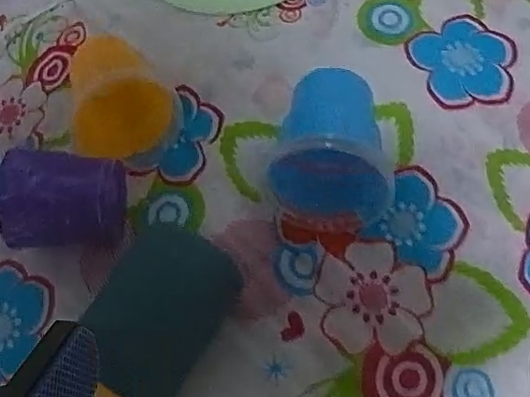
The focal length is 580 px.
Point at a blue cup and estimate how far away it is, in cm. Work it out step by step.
Pixel: (326, 174)
Endpoints: (330, 67), (330, 230)
Apparent size = 230 - 67 = 163 px
Actual size ≈ 10.1 cm
Depth = focal length × actual size / apparent size = 580 × 10.1 / 163 = 35.9 cm
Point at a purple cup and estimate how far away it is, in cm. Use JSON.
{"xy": [56, 199], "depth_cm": 31.8}
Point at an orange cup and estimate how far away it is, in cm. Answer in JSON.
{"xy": [123, 110], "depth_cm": 37.2}
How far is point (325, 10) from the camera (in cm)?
45.6
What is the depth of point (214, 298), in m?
0.30
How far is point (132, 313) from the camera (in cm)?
28.2
